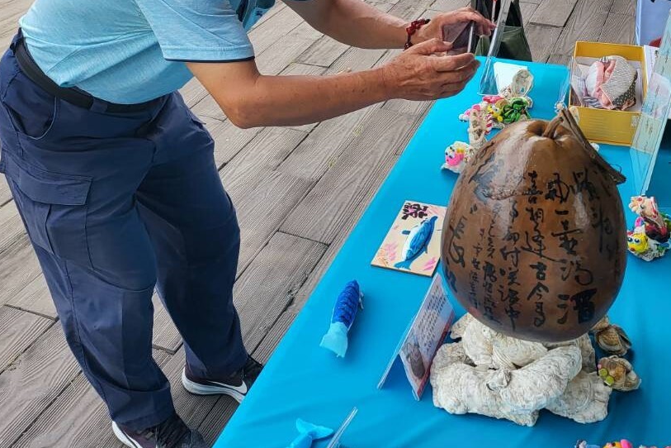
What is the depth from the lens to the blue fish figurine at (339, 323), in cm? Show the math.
Edges: (356, 280), (331, 353)
Physical size parallel to the image plane ≈ 13.1 cm
Apparent size = √((356 - 331)² + (353 - 280)²) = 77 px
Focal length ≈ 770 px
Depth = focal length · physical size / apparent size = 770 · 13.1 / 77 = 131.0 cm
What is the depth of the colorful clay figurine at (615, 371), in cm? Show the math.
Edges: (598, 374), (637, 374)
Physical size parallel to the image plane ≈ 6.2 cm
Apparent size = 637 - 598 = 39 px
Depth = focal length · physical size / apparent size = 770 · 6.2 / 39 = 122.4 cm
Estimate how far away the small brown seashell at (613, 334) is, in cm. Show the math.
Edges: (596, 324), (626, 355)
Physical size parallel to the image plane ≈ 7.1 cm
Apparent size = √((626 - 596)² + (355 - 324)²) = 43 px
Depth = focal length · physical size / apparent size = 770 · 7.1 / 43 = 127.1 cm
